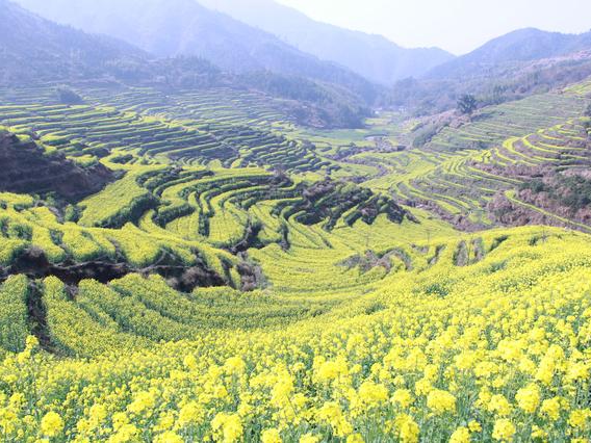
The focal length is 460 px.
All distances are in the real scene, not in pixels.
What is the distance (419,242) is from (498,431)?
47330 mm

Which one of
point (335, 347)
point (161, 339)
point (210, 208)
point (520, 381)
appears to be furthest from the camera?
point (210, 208)

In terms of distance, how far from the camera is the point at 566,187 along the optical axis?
79.3 m

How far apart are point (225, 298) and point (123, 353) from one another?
11.6 metres

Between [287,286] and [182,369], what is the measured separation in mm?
21540

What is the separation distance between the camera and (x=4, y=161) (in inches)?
2066

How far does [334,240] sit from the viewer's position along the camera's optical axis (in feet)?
202

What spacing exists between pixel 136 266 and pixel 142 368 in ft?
53.4

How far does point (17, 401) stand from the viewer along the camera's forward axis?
40.4 feet

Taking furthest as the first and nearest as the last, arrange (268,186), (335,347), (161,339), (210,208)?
(268,186) → (210,208) → (161,339) → (335,347)

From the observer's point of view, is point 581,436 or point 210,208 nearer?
point 581,436

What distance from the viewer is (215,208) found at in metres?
61.4

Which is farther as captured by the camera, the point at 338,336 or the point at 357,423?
the point at 338,336

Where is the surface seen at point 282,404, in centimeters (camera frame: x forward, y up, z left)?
(849, -340, 24)

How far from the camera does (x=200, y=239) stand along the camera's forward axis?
5142 centimetres

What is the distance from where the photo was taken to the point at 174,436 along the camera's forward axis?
743 centimetres

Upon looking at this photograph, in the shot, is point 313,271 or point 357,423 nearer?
point 357,423

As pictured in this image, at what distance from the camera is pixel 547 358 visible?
28.8 ft

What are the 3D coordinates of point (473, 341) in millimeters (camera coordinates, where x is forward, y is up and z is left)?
(12446, -3238, -4800)

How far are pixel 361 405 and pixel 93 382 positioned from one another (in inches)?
613

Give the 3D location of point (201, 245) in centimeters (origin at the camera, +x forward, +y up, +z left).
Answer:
(4428, -239, 920)

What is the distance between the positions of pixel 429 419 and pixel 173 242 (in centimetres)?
3556

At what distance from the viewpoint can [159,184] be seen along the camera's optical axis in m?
65.3
